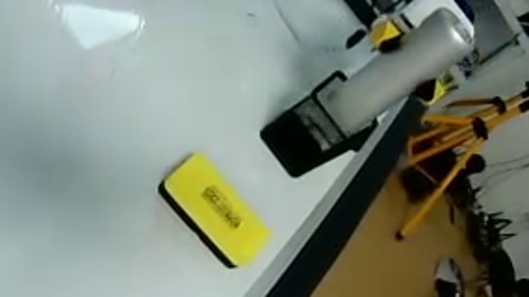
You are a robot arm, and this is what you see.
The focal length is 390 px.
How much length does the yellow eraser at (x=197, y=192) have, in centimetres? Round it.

11 cm

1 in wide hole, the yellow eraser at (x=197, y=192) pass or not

no

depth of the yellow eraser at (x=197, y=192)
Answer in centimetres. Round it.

35 cm

